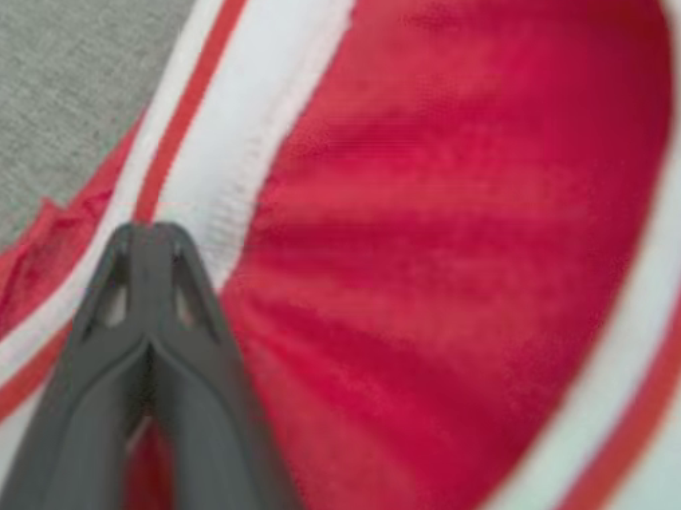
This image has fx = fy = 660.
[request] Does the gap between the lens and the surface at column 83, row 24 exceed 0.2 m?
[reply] no
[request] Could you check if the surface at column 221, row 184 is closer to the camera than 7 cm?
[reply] no
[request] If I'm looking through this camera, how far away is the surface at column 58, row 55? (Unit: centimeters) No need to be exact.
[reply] 12 cm
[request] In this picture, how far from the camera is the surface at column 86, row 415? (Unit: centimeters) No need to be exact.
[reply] 7 cm
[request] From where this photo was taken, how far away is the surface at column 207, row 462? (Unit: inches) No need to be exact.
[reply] 3 in
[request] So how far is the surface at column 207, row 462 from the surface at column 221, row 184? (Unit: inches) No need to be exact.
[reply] 2 in
